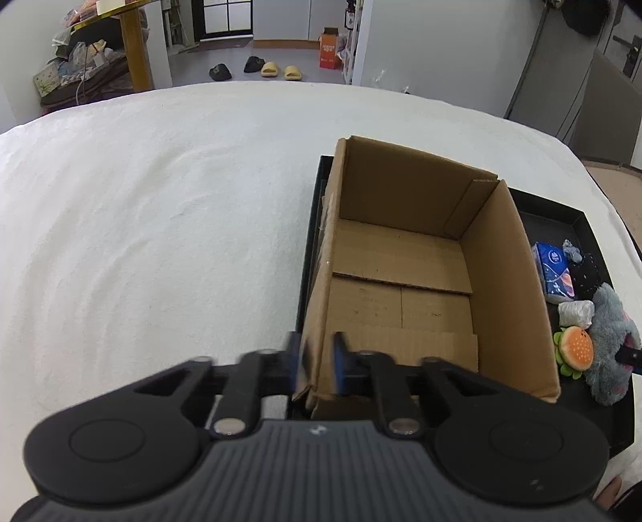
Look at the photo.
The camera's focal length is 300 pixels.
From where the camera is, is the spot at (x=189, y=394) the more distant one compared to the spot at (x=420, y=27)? nope
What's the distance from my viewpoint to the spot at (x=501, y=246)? approx. 21.1 cm
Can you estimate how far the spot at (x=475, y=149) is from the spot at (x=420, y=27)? approx. 114.0 cm
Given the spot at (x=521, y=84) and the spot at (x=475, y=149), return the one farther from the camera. the spot at (x=521, y=84)
